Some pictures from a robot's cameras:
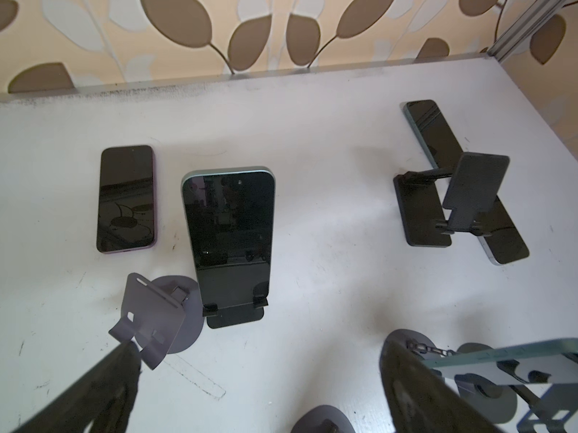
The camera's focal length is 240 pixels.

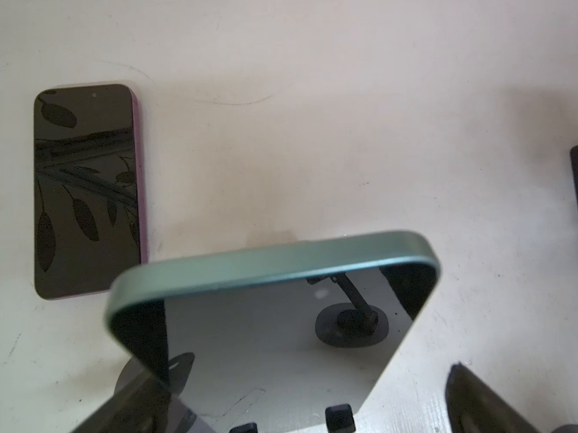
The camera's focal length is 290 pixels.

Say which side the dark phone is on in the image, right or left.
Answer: Left.
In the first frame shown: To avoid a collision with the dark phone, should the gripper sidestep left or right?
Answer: Right.
